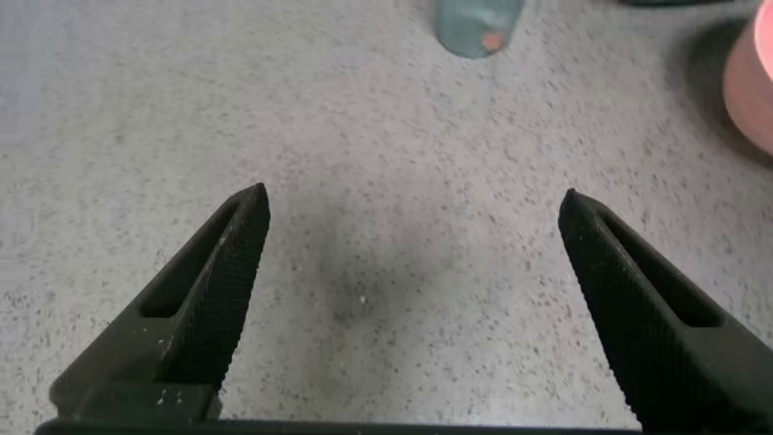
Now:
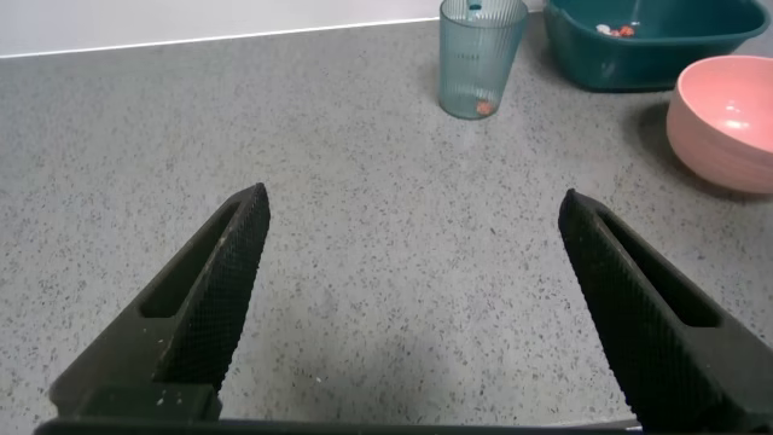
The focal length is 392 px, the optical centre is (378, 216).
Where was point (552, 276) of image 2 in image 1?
[555, 276]
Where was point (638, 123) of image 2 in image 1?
[687, 55]
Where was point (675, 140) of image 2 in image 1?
[730, 97]
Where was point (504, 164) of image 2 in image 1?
[511, 125]
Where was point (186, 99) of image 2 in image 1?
[124, 37]
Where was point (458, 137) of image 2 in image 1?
[458, 85]
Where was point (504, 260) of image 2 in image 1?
[503, 258]
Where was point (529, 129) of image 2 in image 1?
[547, 71]
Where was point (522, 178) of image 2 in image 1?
[532, 144]
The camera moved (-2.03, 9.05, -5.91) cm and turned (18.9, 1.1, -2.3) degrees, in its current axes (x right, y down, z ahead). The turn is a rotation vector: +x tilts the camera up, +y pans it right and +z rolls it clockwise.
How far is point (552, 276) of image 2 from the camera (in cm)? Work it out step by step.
In image 1: (555, 276)
Lens distortion: small
Corrected for the turn = (555, 276) rotated by (-18.9, -1.1, 2.3) degrees = (561, 428)
Shift in y = 428 - 276 = 152 px
Pixels from centre = 428 - 216 = 212 px
Depth = (focal length × move down - pixels from centre × move ahead) / shift = (392 × 9.05 - 212 × (-5.91)) / 152 = (3547.6 - (-1252.92)) / 152 = 4800.52 / 152 = 31.6 cm
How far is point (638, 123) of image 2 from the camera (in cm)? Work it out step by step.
In image 1: (687, 55)
Lens distortion: small
Corrected for the turn = (687, 55) rotated by (-18.9, -1.1, 2.3) degrees = (658, 205)
Shift in y = 205 - 123 = 82 px
Pixels from centre = 205 - 216 = -11 px
Depth = (focal length × move down - pixels from centre × move ahead) / shift = (392 × 9.05 - (-11) × (-5.91)) / 82 = (3547.6 - 65.01) / 82 = 3482.59 / 82 = 42.5 cm
